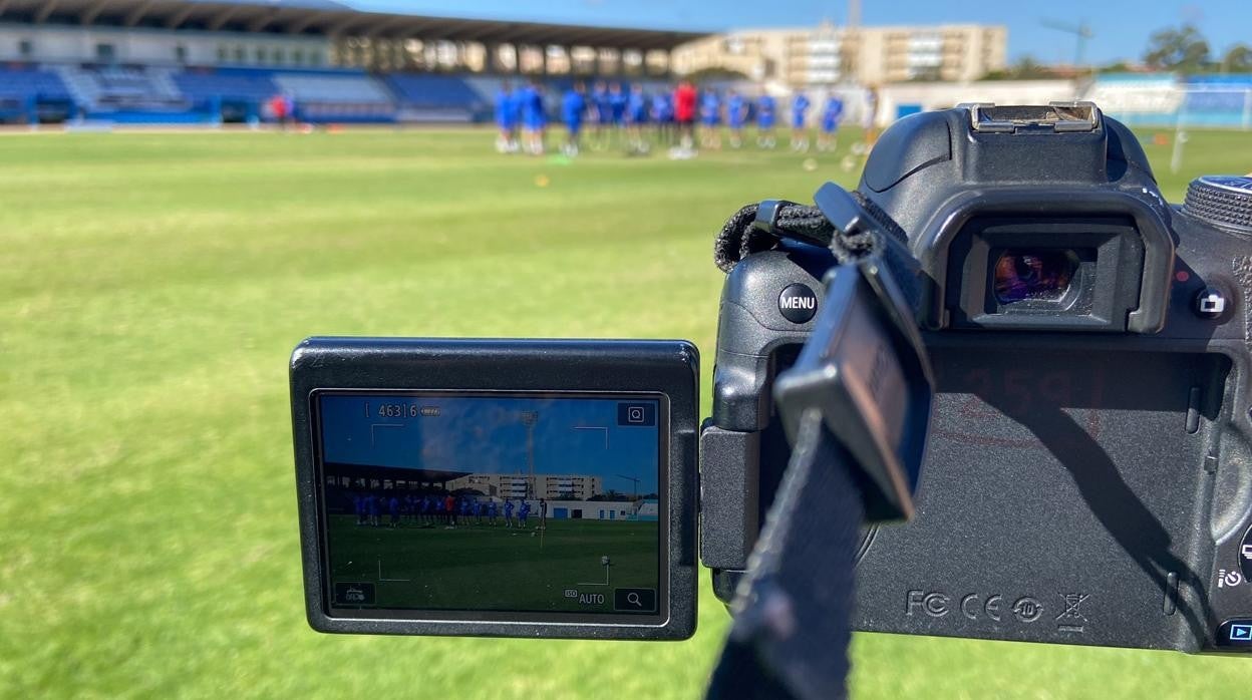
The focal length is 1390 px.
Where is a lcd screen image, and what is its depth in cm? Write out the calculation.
Pixel: (493, 503)
Edges: (322, 498), (662, 506)
Size in pixels = √((662 − 322)² + (506 − 498)²) = 340 px
Real size ≈ 6.3 cm
Distance from the camera = focal length × real size ÷ size in pixels = 1390 × 6.3 ÷ 340 = 25.8 cm
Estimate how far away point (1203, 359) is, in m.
0.241
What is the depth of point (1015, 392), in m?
0.246
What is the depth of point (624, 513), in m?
0.257
